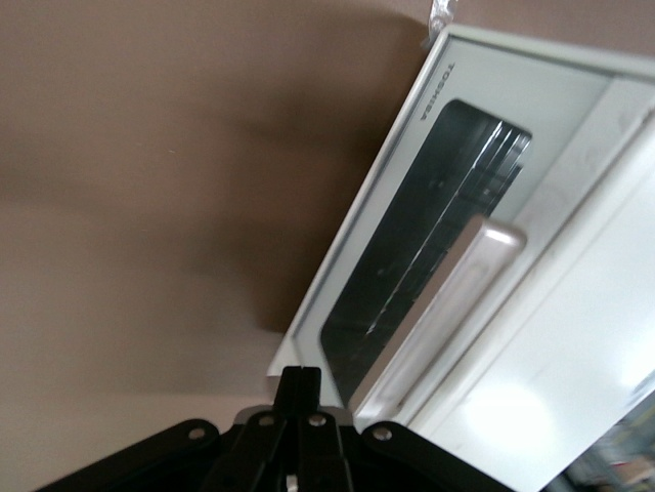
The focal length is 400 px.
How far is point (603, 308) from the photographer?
19.9cm

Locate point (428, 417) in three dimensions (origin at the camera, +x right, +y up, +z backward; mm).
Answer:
(53, -94, -216)

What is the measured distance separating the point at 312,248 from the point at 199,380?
8.02 inches

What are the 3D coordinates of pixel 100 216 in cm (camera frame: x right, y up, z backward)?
(-17.9, 2.3, -30.4)

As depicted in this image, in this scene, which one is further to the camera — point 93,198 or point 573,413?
point 93,198

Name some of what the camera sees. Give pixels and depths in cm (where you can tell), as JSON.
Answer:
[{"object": "oven door", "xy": [409, 257]}, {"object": "silver bar handle", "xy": [450, 297], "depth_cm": 19.0}]

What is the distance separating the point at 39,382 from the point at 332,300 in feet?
0.958

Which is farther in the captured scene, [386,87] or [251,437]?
[386,87]

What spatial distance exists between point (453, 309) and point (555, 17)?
0.294 metres

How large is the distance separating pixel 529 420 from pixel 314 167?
0.804 ft

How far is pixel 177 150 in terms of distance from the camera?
29.5 centimetres

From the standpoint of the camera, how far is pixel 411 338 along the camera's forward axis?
0.657ft

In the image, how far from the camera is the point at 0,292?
31.1 centimetres

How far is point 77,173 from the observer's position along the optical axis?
282 mm

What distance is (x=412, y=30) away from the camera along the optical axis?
11.84 inches

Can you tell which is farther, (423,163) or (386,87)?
(386,87)

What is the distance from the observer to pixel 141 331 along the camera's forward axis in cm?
37.6

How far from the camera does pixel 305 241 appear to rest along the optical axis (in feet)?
1.241
